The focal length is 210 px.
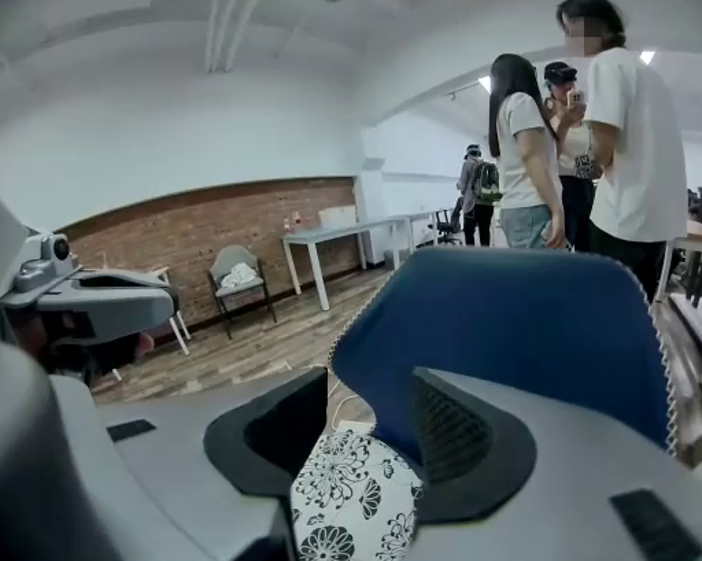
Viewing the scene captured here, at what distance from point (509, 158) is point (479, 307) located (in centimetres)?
79.4

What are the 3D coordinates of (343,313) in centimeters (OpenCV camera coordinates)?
(-7.4, 31.7, 196.6)

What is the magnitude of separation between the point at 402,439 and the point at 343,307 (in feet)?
5.74

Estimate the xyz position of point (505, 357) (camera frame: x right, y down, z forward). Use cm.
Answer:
(15.5, 8.1, 17.2)

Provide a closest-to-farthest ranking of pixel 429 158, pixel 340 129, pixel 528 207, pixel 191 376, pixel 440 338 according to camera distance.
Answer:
pixel 440 338 → pixel 528 207 → pixel 191 376 → pixel 340 129 → pixel 429 158

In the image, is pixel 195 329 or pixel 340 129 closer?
pixel 195 329

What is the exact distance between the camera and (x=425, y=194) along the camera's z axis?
3917 mm

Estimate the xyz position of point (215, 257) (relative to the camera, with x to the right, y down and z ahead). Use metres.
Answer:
(-1.499, -0.240, 2.061)

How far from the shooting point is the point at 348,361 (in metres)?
0.34

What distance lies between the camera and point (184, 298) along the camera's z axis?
6.309 feet

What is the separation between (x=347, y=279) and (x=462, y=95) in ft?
15.15

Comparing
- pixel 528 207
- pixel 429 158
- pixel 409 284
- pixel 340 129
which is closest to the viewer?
pixel 409 284

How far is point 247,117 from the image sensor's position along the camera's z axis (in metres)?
1.79

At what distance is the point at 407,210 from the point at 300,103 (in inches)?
100.23

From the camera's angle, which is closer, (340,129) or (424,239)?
(340,129)

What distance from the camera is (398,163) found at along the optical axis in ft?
10.82

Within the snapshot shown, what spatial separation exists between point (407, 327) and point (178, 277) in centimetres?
249.6

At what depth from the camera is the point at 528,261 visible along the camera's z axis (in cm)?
17.2

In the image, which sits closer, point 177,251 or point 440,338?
point 440,338

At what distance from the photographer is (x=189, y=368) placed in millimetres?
1396

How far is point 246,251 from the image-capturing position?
2091 mm

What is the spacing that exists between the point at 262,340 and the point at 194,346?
77.1 cm

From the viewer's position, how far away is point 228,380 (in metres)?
1.24
